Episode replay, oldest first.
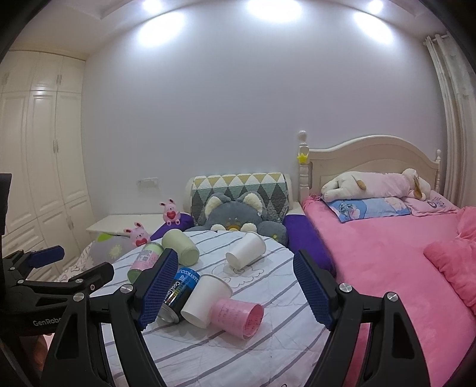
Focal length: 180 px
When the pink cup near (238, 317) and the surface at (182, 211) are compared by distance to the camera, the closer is the pink cup near (238, 317).
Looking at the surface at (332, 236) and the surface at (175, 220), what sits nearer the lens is the surface at (332, 236).
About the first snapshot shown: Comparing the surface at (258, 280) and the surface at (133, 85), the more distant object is the surface at (133, 85).
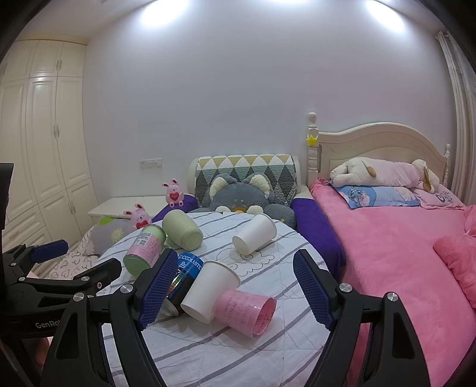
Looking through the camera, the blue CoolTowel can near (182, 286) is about 26.2 cm away.
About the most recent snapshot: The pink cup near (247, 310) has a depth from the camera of 20.7 cm.
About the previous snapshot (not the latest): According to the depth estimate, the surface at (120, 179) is 151.1 cm from the camera.
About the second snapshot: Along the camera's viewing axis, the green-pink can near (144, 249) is 34.1 cm out.
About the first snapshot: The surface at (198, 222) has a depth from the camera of 122.7 cm.
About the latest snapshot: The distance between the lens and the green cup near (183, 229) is 41.4 cm.
